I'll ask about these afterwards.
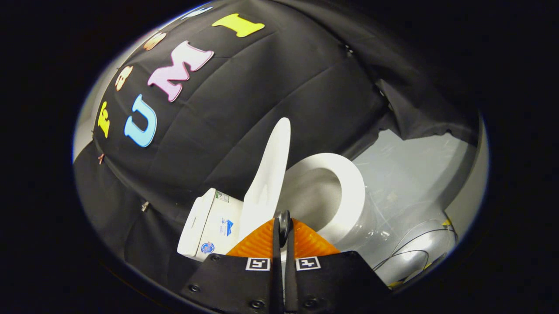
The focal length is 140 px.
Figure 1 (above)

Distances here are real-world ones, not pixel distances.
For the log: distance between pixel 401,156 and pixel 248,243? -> about 90.3cm
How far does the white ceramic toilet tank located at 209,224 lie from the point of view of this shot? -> about 40.9cm
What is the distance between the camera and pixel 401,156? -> about 62.3cm
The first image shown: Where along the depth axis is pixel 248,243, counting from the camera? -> about 9.3cm
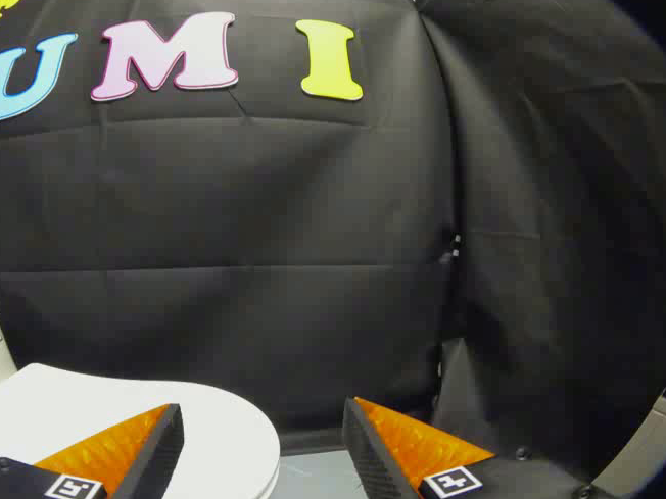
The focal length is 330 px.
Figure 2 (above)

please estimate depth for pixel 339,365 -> about 80.8cm
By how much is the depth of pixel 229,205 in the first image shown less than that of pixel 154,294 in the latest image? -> 9.9cm
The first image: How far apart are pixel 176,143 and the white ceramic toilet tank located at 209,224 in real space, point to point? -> about 55.5cm
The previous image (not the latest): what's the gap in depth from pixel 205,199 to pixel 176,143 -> about 9.8cm
